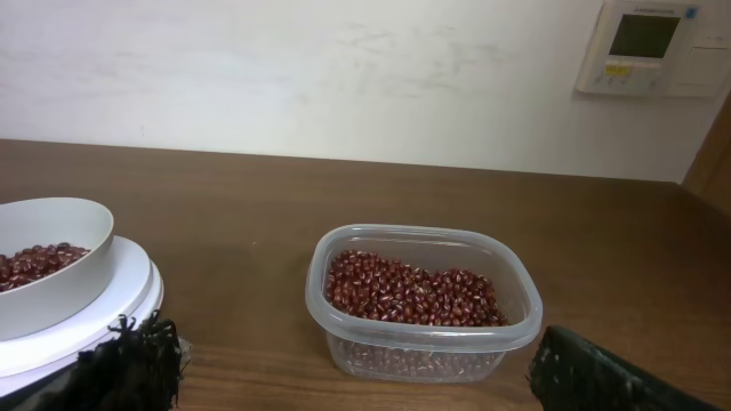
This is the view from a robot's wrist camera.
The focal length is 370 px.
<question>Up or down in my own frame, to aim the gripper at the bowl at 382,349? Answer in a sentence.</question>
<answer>In the gripper's own frame, pointing straight at the bowl at 382,349 requires the gripper to move down.</answer>
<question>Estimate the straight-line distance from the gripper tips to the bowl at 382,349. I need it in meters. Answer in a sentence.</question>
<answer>From the end effector fingertips to the bowl at 382,349 it is 0.161 m.</answer>
